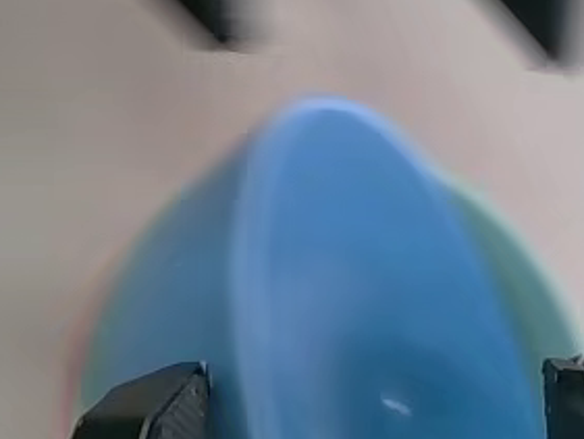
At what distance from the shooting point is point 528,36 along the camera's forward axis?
14.7 cm

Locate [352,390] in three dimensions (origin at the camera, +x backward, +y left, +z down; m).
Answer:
(-0.149, -0.011, 0.031)

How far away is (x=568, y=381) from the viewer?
0.09 m

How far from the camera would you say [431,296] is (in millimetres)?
154

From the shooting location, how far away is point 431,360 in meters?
0.15

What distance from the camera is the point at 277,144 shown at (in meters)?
0.13

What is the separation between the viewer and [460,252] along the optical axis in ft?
0.51

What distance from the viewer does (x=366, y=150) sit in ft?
0.48

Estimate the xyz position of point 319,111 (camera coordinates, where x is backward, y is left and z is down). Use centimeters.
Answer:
(-13.9, -0.5, -1.8)

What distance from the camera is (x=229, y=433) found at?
9.1cm

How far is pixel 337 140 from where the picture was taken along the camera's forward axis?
0.14 meters

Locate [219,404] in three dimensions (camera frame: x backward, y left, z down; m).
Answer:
(-0.092, 0.008, 0.021)
